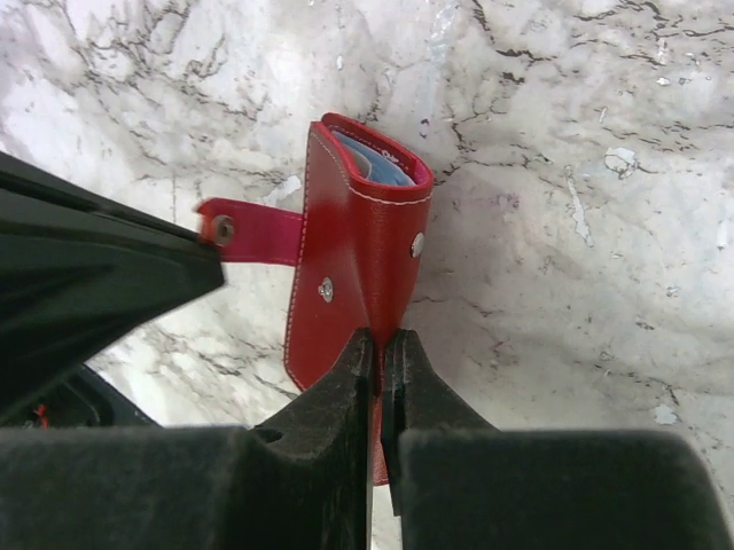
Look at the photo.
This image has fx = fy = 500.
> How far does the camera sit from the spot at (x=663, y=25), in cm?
Looks like 11.6 cm.
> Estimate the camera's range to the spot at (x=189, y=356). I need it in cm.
Roughly 26.7 cm.
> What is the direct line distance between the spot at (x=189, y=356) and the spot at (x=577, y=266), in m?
They're about 0.204 m apart.
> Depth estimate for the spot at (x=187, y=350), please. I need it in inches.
It's about 10.5 in away.
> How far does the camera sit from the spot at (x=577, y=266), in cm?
Roughly 14.0 cm.
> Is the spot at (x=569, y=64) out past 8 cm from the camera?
Yes
